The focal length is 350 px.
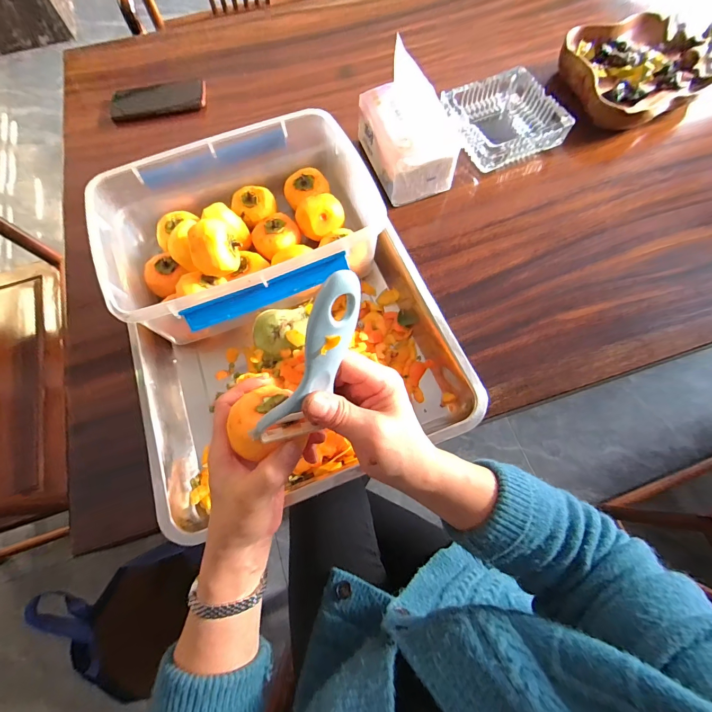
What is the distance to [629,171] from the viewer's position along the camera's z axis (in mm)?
532

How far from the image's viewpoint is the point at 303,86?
630 mm

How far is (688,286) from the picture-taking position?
1.546 feet

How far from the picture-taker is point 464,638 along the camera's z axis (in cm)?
25.6

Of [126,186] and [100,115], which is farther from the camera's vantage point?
[100,115]

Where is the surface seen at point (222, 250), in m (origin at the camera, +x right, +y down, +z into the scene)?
(-0.144, -0.113, 0.374)

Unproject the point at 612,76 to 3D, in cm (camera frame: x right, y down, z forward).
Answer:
(42.9, -46.9, 58.4)

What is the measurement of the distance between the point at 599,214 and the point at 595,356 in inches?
9.25

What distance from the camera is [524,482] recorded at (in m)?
0.281

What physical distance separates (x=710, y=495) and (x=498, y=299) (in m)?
1.285

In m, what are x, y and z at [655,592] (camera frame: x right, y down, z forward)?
(0.205, 0.162, 0.239)

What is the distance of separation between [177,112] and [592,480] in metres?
1.435

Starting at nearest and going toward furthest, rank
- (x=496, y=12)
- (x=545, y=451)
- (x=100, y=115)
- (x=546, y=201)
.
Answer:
(x=546, y=201)
(x=100, y=115)
(x=496, y=12)
(x=545, y=451)

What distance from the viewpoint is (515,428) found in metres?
1.132

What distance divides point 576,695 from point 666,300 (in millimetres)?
470

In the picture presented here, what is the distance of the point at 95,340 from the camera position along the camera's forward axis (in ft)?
1.600

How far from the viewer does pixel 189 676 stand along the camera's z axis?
25.3cm

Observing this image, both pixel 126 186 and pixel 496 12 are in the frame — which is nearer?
pixel 126 186

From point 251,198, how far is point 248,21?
1.723ft

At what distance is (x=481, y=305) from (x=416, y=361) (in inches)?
4.83

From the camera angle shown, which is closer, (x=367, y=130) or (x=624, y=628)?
(x=624, y=628)

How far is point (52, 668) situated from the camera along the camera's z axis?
958mm

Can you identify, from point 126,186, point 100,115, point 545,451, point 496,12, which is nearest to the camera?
point 126,186
